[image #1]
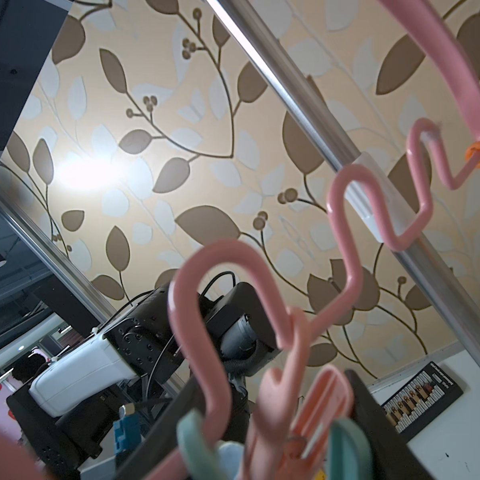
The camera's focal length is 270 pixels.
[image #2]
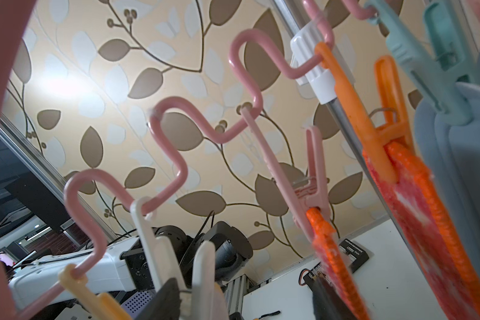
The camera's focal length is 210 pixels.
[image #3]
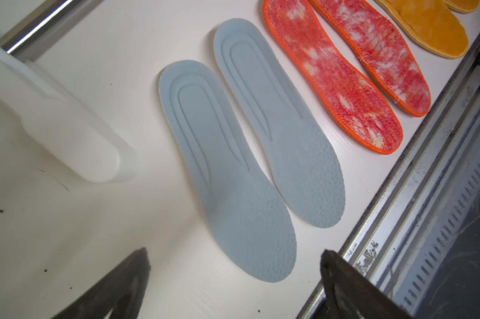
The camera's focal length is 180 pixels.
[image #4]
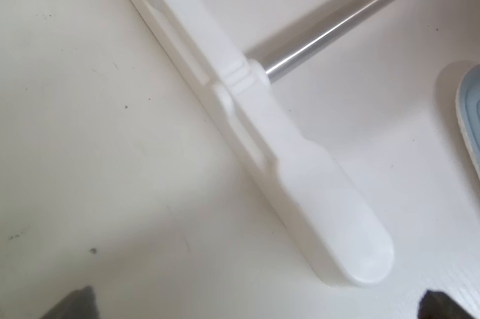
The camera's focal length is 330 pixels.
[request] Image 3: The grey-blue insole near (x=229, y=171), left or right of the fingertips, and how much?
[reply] Left: 0.7cm.
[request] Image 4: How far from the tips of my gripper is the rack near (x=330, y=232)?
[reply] ~6.8cm.
